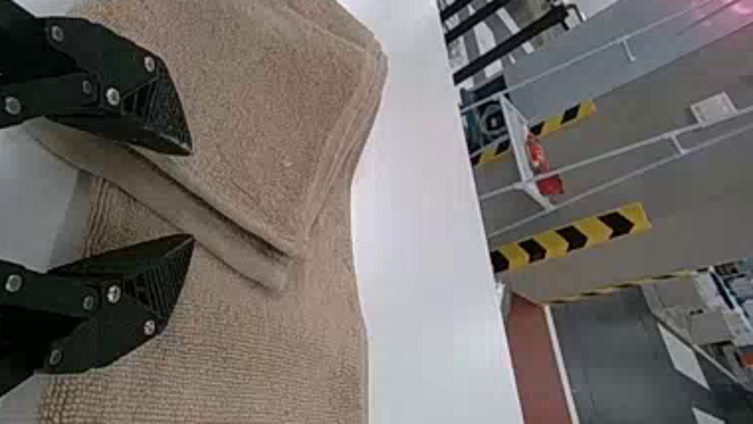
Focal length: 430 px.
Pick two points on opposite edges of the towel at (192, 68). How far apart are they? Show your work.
Real size ≈ 16.8 cm
Opposite edges: (89, 2), (343, 166)
Apparent size = sqrt((343 - 89)^2 + (166 - 2)^2) = 302 px
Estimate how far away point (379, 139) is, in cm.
40.2
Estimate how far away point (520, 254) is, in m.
2.134
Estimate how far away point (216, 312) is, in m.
0.200
